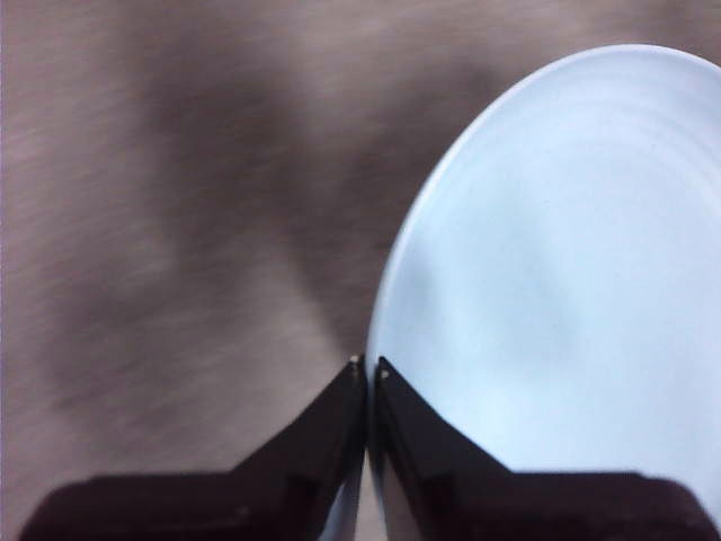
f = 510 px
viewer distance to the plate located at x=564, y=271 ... 0.171 meters
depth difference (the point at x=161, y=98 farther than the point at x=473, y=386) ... 0.079 meters
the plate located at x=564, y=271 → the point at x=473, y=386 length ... 0.050 meters
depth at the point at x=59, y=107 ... 0.232 meters
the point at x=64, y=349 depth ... 0.219 meters
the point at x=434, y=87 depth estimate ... 0.251 meters
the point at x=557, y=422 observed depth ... 0.170 meters
